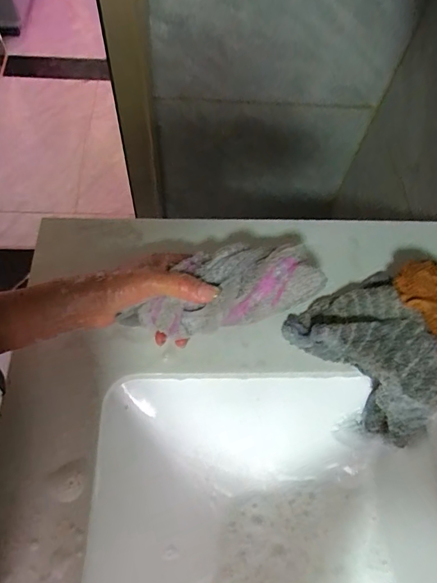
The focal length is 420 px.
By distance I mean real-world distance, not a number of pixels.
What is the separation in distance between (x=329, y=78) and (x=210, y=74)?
7.69 inches

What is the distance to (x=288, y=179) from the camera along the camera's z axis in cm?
88.6

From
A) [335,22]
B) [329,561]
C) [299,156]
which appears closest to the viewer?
[329,561]

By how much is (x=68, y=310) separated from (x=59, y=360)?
0.236 feet

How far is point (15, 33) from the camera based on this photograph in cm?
187.9

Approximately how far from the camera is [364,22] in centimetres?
60.6

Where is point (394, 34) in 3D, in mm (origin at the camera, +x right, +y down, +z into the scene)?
(266, -389, 629)

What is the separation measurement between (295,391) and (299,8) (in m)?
0.53

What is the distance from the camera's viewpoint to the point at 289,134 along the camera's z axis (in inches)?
30.70

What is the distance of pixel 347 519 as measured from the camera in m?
0.46

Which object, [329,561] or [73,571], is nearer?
[73,571]

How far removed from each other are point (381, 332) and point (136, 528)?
0.30 meters

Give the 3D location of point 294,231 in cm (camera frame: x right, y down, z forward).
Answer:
(8.5, -6.7, 46.5)

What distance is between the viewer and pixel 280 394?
44.7 cm

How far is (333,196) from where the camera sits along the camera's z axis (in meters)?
0.91

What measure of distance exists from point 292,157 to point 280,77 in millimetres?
186

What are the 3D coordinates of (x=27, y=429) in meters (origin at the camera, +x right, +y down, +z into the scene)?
(-0.167, 0.121, 0.362)

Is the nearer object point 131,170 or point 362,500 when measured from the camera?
point 362,500

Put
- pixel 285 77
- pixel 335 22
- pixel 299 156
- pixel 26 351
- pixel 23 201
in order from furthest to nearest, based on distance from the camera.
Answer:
pixel 23 201 → pixel 299 156 → pixel 285 77 → pixel 335 22 → pixel 26 351

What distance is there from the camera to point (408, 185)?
63.0cm

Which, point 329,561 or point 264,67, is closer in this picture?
point 329,561

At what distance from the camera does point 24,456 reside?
35.0 centimetres

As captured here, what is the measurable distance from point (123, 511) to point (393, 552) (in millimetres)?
318
